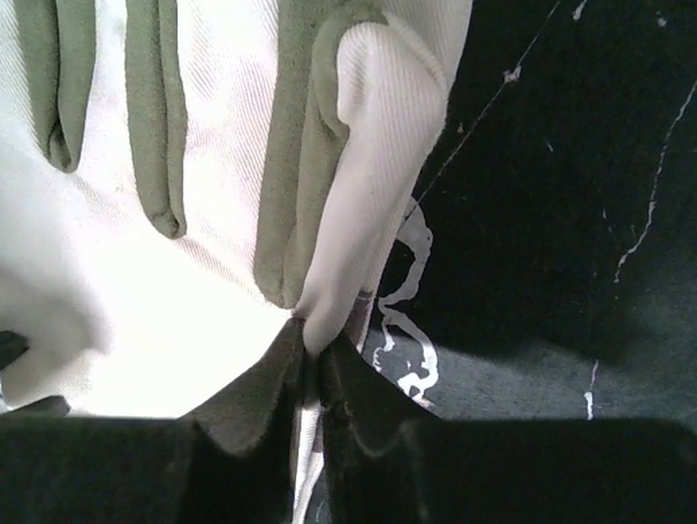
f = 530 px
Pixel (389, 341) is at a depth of 0.15 m.
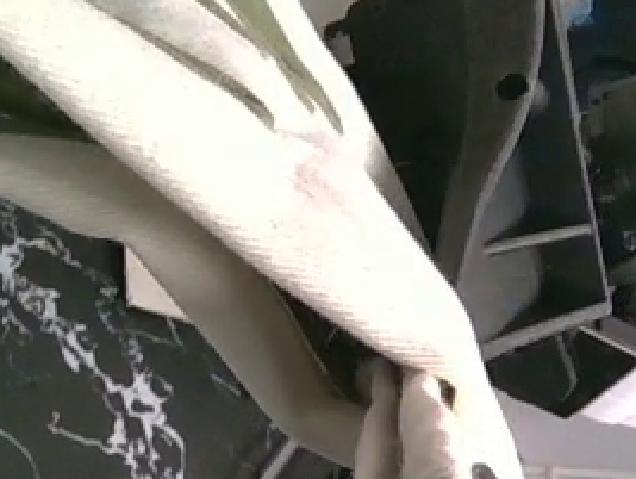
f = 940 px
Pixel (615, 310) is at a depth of 0.38 m.
